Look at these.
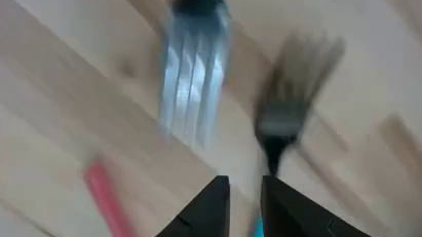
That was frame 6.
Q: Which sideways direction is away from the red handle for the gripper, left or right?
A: Right
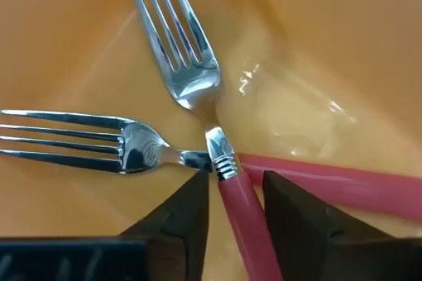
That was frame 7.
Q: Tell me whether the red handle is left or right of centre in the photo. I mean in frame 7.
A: Right
